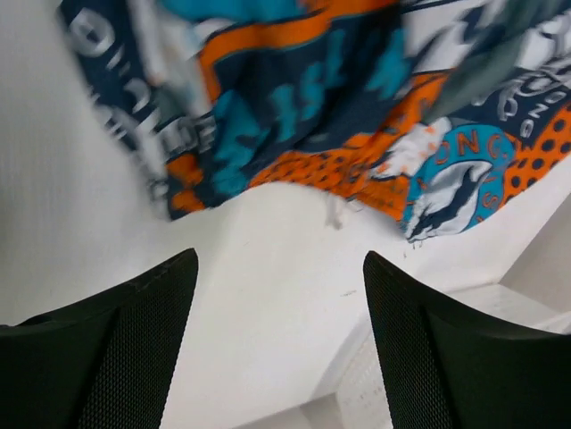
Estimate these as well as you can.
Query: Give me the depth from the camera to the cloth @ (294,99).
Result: Somewhere near 18.0 cm.
